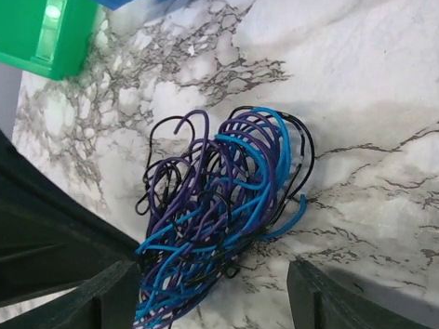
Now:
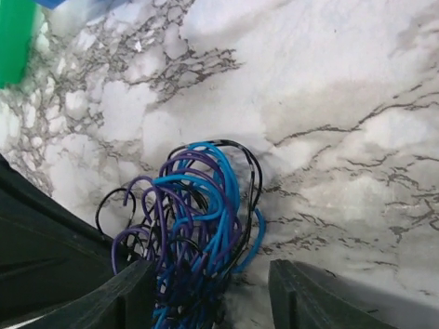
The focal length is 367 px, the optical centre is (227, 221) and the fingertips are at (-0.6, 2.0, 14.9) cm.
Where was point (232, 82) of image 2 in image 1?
[279, 93]
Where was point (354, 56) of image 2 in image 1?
[402, 78]
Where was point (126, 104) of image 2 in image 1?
[176, 105]
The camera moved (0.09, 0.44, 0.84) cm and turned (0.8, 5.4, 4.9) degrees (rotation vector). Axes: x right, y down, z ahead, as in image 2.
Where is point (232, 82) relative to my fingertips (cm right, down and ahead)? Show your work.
In image 1: (279, 93)
Lens distortion: small
With the camera's turn undone = (279, 93) rotated by (-0.8, -5.4, -4.9) degrees = (233, 97)
Parallax in y = 97 − 82 = 15 px
Pixels from centre = 97 − 221 = -124 px
Depth = (focal length × move down − pixels from centre × move ahead) / parallax = (367 × 0.44 − (-124) × 0.84) / 15 = (161.48 − (-104.16)) / 15 = 265.64 / 15 = 17.7 cm
Right of the camera = (x − centre x) × depth / focal length = (232 − 227) × 17.7 / 367 = 0.2 cm
Down from the camera = (y − centre y) × depth / focal length = (82 − 221) × 17.7 / 367 = -6.7 cm
Offset = (right, down, depth) − fingertips = (0.2, -6.7, 17.7) − (-0.6, 2.0, 14.9) = (0.8, -8.7, 2.8) cm
Between the fingers? no
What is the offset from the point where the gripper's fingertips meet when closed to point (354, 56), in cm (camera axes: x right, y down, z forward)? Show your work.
In image 1: (402, 78)
Lens distortion: small
With the camera's turn undone = (402, 78) rotated by (-0.8, -5.4, -4.9) degrees = (349, 77)
Parallax in y = 77 − 56 = 21 px
Pixels from centre = 77 − 221 = -144 px
Depth = (focal length × move down − pixels from centre × move ahead) / parallax = (367 × 0.44 − (-144) × 0.84) / 21 = (161.48 − (-120.96)) / 21 = 282.44 / 21 = 13.4 cm
Right of the camera = (x − centre x) × depth / focal length = (354 − 227) × 13.4 / 367 = 4.6 cm
Down from the camera = (y − centre y) × depth / focal length = (56 − 221) × 13.4 / 367 = -6.0 cm
Offset = (right, down, depth) − fingertips = (4.6, -6.0, 13.4) − (-0.6, 2.0, 14.9) = (5.2, -8.0, -1.5) cm
Between the fingers? no
